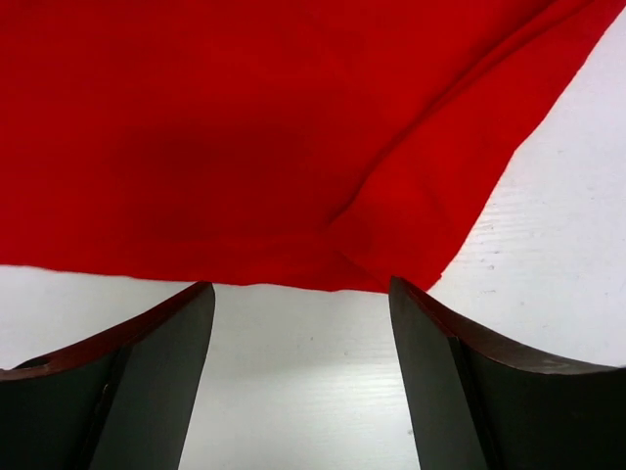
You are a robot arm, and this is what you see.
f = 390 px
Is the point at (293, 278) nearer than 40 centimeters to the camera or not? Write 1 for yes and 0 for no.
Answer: 1
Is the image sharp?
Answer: No, it looks somewhat soft, with little fine detail visible.
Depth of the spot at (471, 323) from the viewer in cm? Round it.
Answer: Roughly 10 centimeters
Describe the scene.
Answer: A large piece of red fabric lies on a white surface, with a diagonal crease or fold running toward its lower right corner. Two dark gripper fingers reach in from the bottom of the view, with their tips near the fabric's lower edge.
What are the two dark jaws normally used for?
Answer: Gripping and holding objects
